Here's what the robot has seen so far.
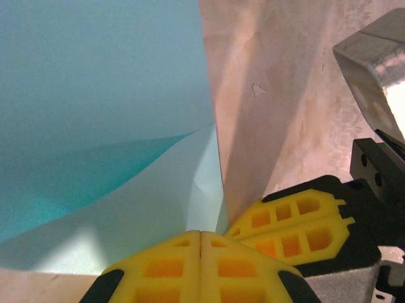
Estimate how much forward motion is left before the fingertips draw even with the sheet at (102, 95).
6 mm

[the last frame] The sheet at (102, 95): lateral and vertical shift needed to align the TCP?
30 mm to the left, 55 mm up

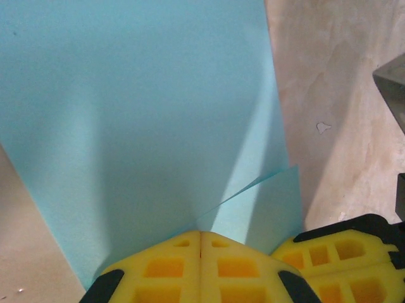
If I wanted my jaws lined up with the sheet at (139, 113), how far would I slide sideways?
19 mm to the left

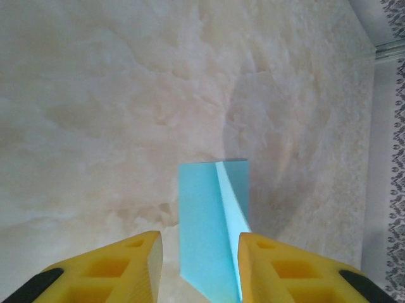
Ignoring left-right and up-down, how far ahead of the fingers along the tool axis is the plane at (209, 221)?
119 mm

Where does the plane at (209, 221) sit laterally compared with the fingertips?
9 mm to the right

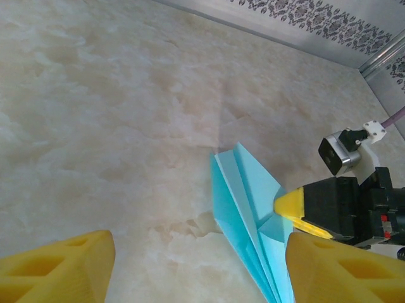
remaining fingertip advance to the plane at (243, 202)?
161 mm

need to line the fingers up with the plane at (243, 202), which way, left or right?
right

